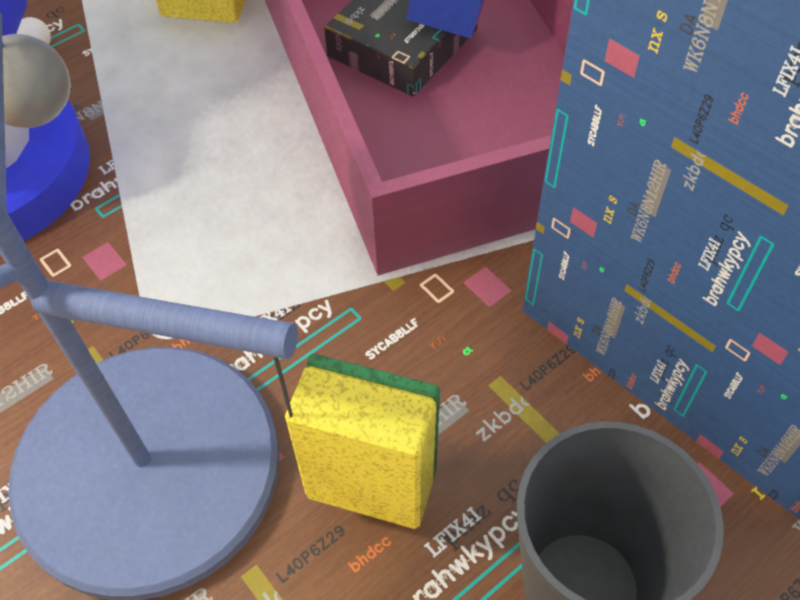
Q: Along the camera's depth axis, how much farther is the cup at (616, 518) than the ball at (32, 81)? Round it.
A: It's 7cm deeper.
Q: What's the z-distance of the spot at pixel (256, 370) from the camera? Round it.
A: That's 54cm.
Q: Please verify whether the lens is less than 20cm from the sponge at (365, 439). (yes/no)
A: no
